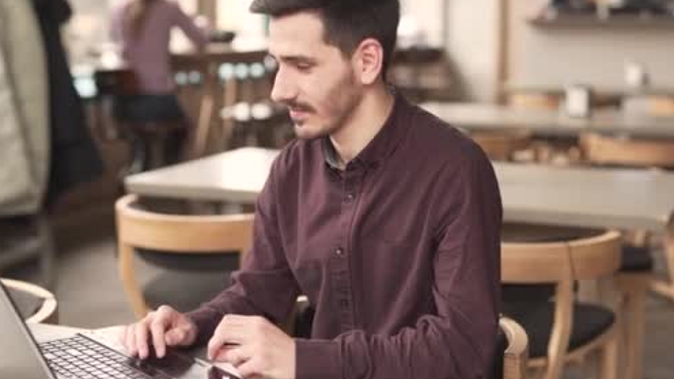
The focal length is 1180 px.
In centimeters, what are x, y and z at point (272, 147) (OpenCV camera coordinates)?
(-42, -28, 771)

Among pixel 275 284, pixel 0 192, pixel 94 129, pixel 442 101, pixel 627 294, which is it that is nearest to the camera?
pixel 275 284

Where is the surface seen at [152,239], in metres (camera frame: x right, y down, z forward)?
(-0.44, 0.12, 2.81)

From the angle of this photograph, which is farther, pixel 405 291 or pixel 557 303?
pixel 557 303

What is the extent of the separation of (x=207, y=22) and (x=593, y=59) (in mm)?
3030

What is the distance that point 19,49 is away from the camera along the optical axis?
459cm

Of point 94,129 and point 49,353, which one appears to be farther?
point 94,129

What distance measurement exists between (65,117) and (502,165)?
1.94m

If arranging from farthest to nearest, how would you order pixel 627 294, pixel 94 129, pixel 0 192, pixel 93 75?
pixel 94 129 > pixel 93 75 > pixel 0 192 > pixel 627 294

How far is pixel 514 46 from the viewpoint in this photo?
11449 mm

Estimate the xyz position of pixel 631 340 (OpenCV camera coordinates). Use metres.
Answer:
(0.84, 0.43, 3.37)

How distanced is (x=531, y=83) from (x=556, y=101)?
0.88 m

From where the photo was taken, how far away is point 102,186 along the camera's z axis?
23.6ft

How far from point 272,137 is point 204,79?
3.04 ft

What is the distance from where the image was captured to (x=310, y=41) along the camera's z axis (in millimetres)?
1609

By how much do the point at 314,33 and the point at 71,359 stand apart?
1.78 feet

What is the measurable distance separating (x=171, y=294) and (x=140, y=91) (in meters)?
3.29

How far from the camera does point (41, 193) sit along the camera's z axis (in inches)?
186

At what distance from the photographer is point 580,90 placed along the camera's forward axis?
5.18m

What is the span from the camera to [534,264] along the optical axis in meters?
2.46

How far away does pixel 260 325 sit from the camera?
4.76ft

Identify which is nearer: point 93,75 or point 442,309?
point 442,309

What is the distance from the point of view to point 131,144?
6.50 meters
